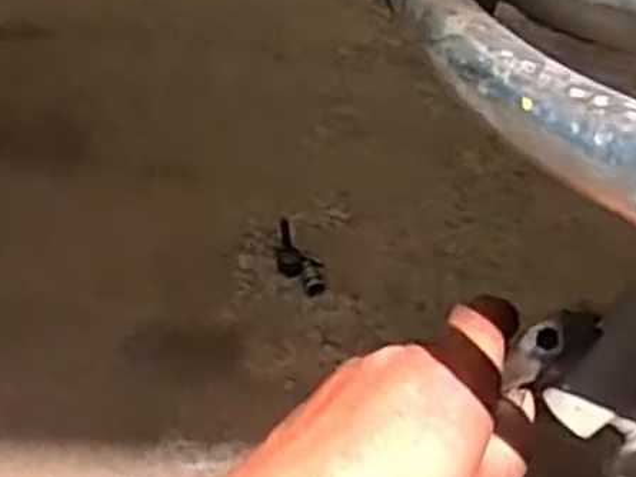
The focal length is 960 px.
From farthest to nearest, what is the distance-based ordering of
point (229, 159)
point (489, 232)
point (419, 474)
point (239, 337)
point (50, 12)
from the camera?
point (50, 12) → point (229, 159) → point (489, 232) → point (239, 337) → point (419, 474)

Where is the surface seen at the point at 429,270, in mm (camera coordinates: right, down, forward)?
(119, 34, 1029)

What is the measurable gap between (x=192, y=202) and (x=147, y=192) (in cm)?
5.5

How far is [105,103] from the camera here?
1.12 meters

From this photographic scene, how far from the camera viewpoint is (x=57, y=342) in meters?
1.09

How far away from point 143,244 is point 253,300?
0.717ft

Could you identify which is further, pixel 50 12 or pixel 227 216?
pixel 50 12

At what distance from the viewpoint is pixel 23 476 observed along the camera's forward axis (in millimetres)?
852

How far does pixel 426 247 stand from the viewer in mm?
1056

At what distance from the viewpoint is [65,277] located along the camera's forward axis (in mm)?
1097

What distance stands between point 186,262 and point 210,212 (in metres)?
0.07

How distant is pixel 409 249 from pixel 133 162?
1.131ft

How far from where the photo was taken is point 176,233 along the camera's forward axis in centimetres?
115.0

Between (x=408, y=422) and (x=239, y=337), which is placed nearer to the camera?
(x=408, y=422)

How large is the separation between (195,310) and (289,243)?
19.8 centimetres

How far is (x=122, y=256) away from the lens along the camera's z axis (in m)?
1.13

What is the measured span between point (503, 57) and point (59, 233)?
3.161 ft

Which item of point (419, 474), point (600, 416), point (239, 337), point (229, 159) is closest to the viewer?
point (419, 474)

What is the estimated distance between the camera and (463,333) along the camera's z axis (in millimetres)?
376

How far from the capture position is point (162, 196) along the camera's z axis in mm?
1149

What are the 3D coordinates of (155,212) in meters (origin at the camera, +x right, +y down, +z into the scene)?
(-0.194, -0.031, 1.145)

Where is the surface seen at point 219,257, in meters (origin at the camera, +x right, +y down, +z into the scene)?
(-0.119, 0.023, 1.158)
